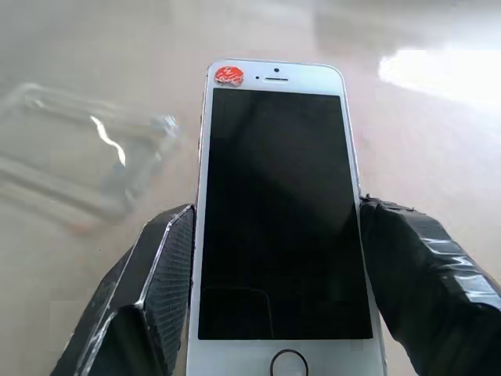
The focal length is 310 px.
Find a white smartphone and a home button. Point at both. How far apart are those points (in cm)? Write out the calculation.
White smartphone: at (280, 281), depth ~ 9.1 cm
Home button: at (287, 362), depth ~ 8.2 cm
Difference across the image ~ 1.9 cm
Depth difference = 9.1 - 8.2 = 0.9 cm
Distance = sqrt(difference across the image**2 + depth difference**2) = sqrt(1.9**2 + 0.9**2) = 2.1 cm
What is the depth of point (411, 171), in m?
0.152
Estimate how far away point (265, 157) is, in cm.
10.9
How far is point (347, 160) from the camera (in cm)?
11.1
